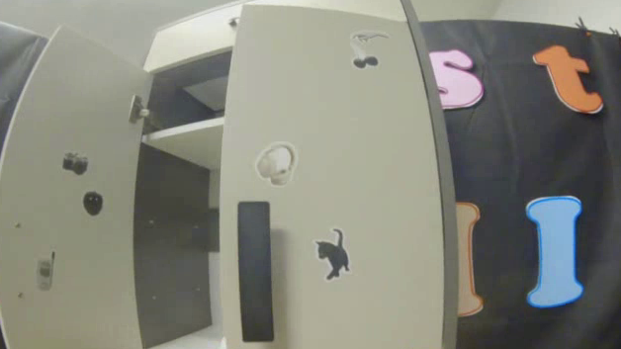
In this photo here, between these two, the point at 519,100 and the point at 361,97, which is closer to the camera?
the point at 361,97

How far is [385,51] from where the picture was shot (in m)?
0.405

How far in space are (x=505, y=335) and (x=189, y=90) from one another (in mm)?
1008

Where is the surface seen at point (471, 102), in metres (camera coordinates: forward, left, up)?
(0.766, -0.430, 0.241)

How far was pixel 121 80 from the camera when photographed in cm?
46.4

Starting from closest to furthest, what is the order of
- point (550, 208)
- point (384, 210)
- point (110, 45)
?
1. point (384, 210)
2. point (110, 45)
3. point (550, 208)

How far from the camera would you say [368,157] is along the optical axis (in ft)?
1.167

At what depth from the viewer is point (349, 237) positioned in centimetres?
32.7

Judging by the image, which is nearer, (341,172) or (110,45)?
(341,172)

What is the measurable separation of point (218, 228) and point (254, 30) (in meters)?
0.512

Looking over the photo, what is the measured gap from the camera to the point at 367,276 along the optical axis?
0.318 metres

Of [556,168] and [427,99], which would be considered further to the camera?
[556,168]

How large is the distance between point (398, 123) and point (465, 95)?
1.789 ft

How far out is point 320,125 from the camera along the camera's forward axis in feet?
1.178

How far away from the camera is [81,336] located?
0.297m

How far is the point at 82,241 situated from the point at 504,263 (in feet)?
2.800

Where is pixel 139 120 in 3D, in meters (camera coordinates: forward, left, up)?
(0.513, 0.309, 0.125)

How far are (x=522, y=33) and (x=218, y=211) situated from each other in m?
1.083

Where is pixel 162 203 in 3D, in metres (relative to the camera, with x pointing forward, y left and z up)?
(0.570, 0.290, -0.054)

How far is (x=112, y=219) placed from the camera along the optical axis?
42.6 centimetres

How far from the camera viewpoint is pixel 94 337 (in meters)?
0.319

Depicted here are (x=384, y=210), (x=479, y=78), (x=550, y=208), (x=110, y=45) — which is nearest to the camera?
(x=384, y=210)

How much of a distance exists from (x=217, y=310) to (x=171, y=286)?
16.8cm
